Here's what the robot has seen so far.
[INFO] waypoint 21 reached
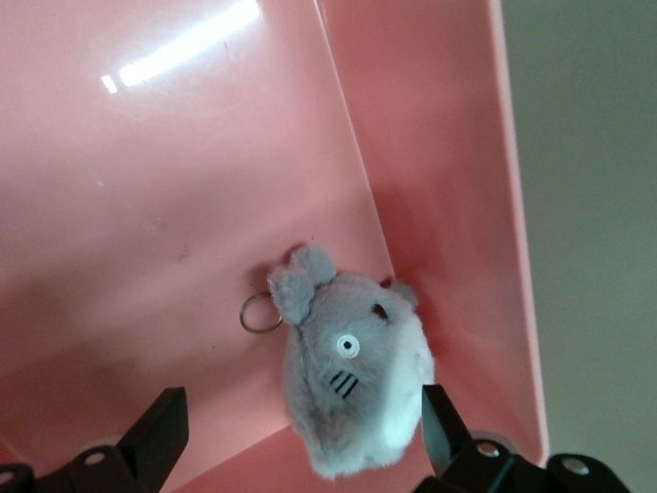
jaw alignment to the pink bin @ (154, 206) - 2.7 inches to the left / 3.0 inches up
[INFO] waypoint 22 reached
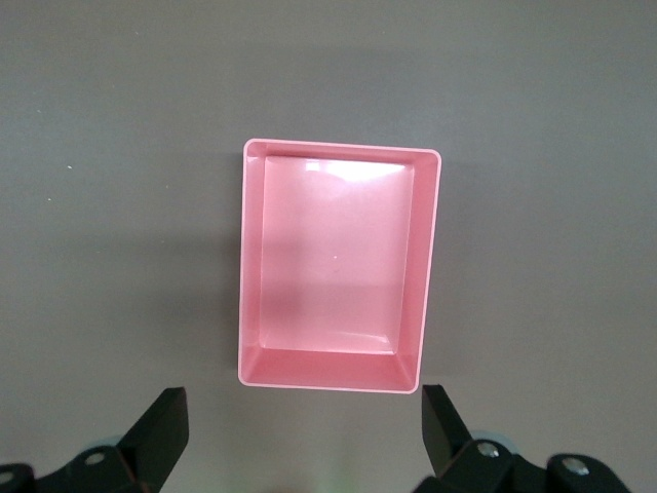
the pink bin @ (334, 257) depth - 23.7 inches
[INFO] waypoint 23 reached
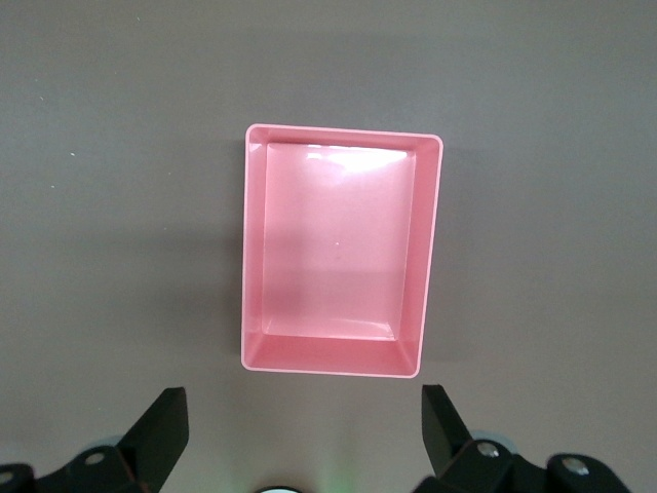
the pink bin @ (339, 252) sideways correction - 1.1 inches to the right
